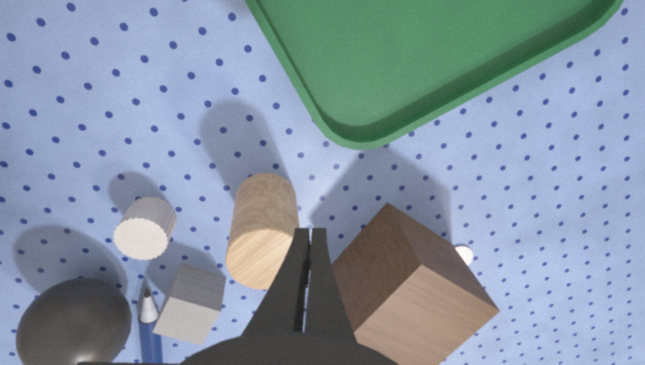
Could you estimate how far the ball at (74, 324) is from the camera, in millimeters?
About 198 mm
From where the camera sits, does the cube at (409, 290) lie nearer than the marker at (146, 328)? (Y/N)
Y
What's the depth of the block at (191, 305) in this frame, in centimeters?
About 22 cm
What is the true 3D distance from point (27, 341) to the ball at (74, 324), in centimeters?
About 2 cm
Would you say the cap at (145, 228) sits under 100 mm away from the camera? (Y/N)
N
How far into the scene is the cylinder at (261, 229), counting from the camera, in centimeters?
About 17 cm
